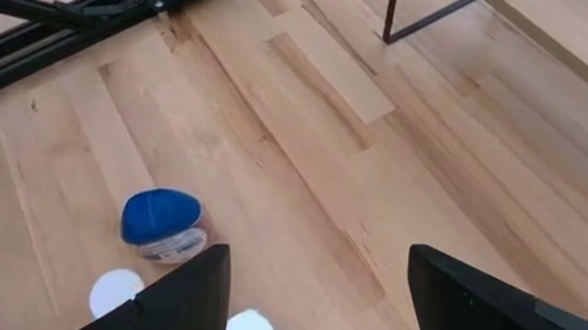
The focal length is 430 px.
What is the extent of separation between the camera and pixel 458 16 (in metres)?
0.562

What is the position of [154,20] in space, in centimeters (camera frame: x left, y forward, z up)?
(19.1, 59.7, 19.7)

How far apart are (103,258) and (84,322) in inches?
2.49

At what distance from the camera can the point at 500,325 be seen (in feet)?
0.228

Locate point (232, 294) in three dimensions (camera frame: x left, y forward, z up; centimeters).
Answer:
(5.8, 40.4, -12.3)

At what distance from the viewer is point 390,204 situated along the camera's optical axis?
1.444ft

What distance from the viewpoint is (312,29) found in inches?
22.37

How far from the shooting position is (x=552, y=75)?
1.659ft

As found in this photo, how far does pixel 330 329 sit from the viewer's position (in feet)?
1.254

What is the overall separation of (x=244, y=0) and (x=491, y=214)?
0.419 metres

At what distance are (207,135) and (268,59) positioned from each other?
0.129 m

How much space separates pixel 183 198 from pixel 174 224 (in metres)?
0.024

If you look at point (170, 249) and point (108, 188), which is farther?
point (108, 188)

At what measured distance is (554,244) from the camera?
1.339 ft

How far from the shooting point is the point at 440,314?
0.293ft

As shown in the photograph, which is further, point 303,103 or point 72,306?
point 303,103

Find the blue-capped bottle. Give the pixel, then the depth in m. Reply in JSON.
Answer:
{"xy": [160, 221], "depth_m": 0.345}
